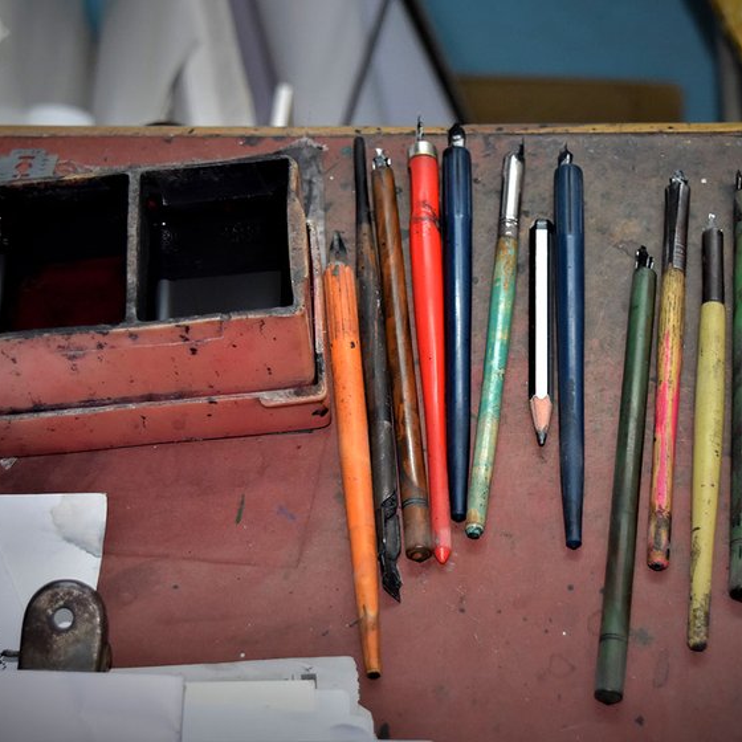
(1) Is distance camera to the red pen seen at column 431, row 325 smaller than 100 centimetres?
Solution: Yep
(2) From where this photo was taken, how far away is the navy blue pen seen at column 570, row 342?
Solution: Its depth is about 60.3 centimetres.
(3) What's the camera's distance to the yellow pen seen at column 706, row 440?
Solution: 58.4 centimetres, roughly.
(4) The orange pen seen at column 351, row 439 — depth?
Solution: About 58.5 centimetres.
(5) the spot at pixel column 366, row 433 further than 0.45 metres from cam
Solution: Yep
